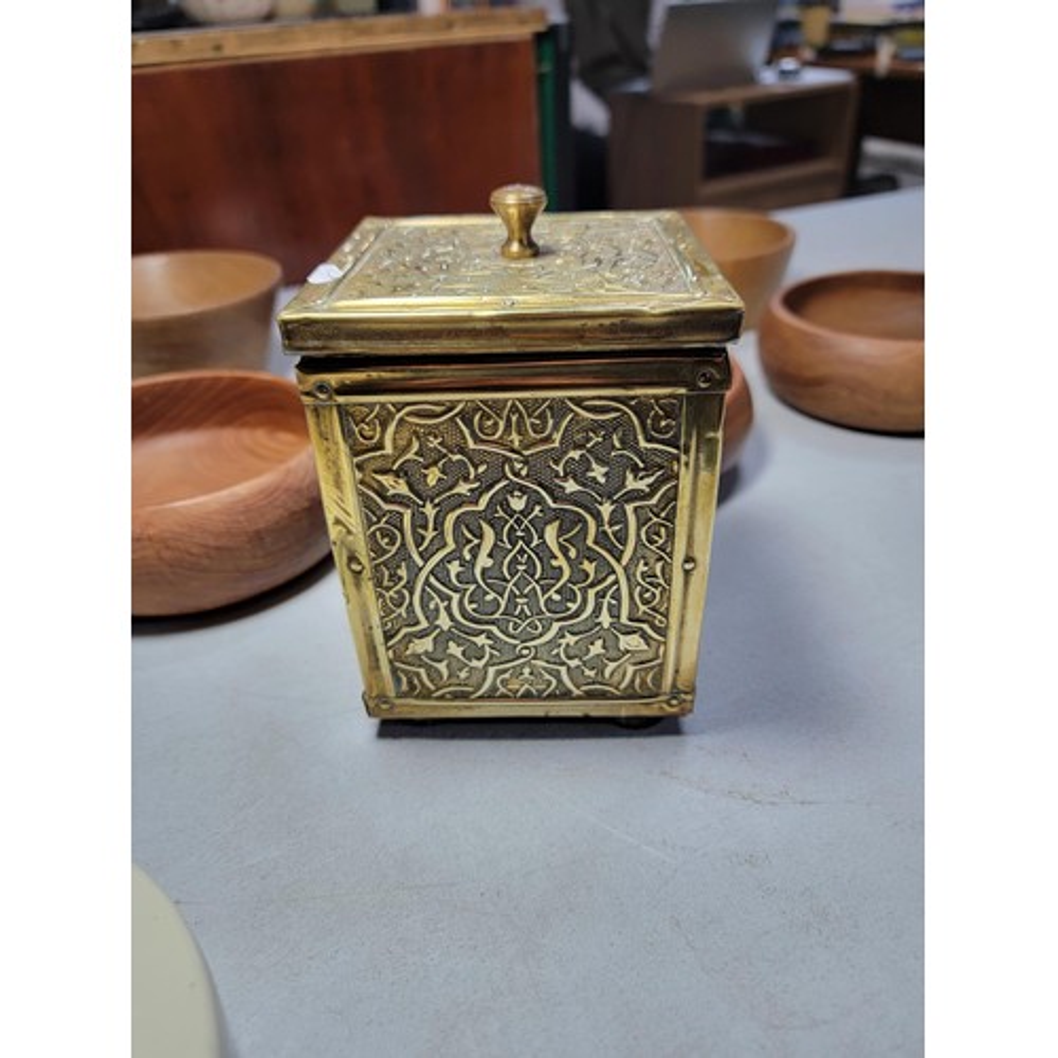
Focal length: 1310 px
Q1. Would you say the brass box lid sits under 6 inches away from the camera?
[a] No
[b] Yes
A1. a

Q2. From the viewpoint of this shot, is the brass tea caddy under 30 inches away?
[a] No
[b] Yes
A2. b

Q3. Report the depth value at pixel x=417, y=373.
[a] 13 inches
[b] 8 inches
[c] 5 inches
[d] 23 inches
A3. a

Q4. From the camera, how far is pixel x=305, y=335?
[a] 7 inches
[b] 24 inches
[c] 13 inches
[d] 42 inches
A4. c

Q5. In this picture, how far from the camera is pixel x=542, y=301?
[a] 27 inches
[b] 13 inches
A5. b

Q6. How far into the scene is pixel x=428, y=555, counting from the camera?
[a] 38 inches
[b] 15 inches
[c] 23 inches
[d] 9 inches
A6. b

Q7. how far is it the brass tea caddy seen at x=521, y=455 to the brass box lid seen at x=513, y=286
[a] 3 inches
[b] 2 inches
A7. b

